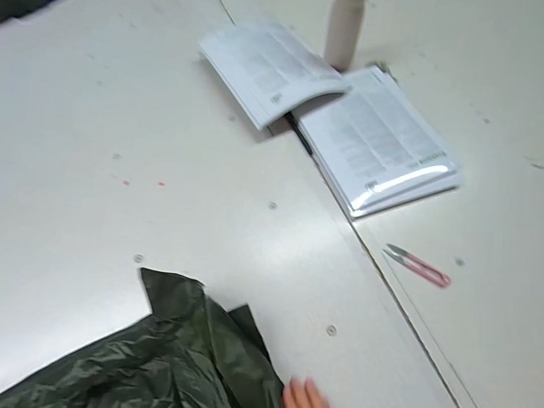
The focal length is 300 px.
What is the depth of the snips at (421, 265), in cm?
48.6
